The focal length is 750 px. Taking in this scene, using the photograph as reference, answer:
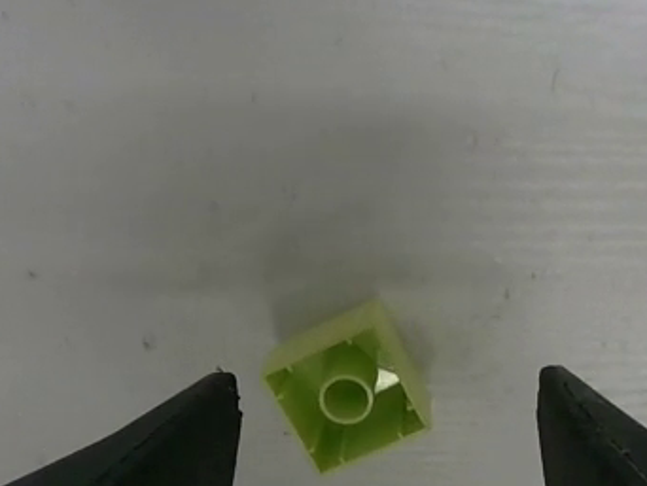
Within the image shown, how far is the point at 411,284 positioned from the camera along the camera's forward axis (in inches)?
7.67

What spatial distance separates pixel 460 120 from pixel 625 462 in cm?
11.1

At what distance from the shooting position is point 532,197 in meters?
0.186

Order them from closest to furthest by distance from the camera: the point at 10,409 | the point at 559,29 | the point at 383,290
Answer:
the point at 559,29 < the point at 383,290 < the point at 10,409

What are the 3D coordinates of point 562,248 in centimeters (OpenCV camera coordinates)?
(6.2, 0.1, 18.8)

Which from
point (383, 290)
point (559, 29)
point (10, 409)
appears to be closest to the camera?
point (559, 29)

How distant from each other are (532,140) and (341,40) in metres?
0.052

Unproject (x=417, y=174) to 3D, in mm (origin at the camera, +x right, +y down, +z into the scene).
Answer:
(24, -17, 188)

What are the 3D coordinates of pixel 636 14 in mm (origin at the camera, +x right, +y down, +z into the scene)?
(74, -55, 173)

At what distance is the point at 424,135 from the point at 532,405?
0.079 metres

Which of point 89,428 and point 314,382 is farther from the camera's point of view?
point 89,428

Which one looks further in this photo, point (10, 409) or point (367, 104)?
point (10, 409)

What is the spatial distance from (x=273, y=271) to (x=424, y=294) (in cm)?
4.0

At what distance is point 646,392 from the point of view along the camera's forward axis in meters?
0.194

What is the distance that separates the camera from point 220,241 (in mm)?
198

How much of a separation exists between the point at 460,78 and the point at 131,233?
9.3cm

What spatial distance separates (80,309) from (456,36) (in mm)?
121

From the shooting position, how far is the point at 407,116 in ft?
0.608

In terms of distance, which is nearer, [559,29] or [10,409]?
[559,29]

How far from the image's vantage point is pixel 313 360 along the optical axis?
187 mm

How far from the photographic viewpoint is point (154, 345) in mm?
207

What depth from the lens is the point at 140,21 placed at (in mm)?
188

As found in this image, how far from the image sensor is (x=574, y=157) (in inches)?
7.18
